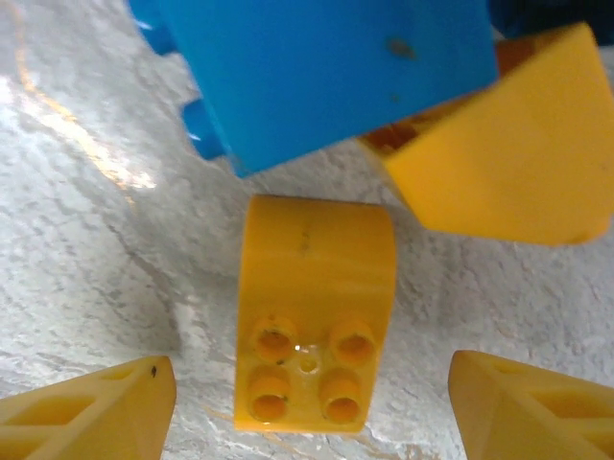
the yellow-orange lego near (318, 265) width across (m) ... 0.031
the yellow-orange lego near (318, 265) measured length (m) ... 0.055
the blue lego near (297, 77) observed depth (m) ... 0.049
